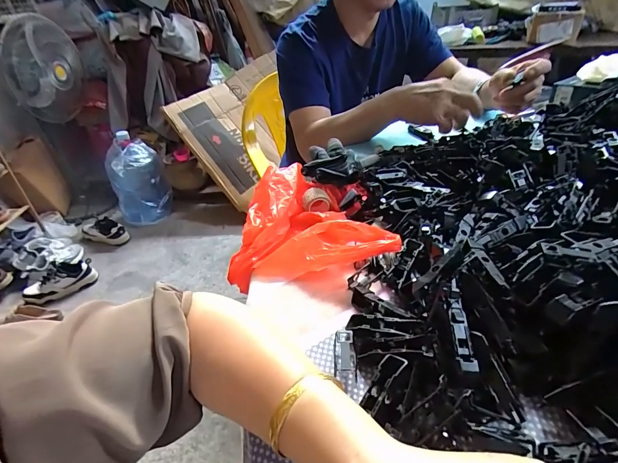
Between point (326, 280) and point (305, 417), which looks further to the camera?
point (326, 280)

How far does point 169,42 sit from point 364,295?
2.771 m

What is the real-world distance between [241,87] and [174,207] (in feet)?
3.032

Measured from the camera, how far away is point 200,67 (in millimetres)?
2361

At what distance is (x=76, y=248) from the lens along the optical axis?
1945 millimetres

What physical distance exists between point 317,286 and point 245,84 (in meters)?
2.216

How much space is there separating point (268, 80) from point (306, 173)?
101.6cm

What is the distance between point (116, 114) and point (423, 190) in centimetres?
263.2

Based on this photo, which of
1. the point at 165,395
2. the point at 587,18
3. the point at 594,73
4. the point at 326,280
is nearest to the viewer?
the point at 165,395

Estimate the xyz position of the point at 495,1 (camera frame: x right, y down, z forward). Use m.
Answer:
(1.129, -1.393, 2.105)

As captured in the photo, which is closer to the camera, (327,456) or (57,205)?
(327,456)

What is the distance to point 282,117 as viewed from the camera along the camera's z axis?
148.4 centimetres

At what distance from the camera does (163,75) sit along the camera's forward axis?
8.028 ft

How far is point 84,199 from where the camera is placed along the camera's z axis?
2444 millimetres

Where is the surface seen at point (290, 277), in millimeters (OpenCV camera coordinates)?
(-21, 51, 386)

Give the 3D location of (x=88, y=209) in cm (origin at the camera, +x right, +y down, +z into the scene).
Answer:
(-152.0, -15.2, 239.4)

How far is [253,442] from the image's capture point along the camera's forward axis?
255mm

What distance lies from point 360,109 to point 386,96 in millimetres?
61

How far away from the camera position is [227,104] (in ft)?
7.425

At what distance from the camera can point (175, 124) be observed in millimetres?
2134

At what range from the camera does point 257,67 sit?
2.500 metres

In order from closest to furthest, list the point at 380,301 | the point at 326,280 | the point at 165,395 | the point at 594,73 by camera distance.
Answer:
the point at 165,395 → the point at 380,301 → the point at 326,280 → the point at 594,73

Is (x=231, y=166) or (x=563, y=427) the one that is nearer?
(x=563, y=427)
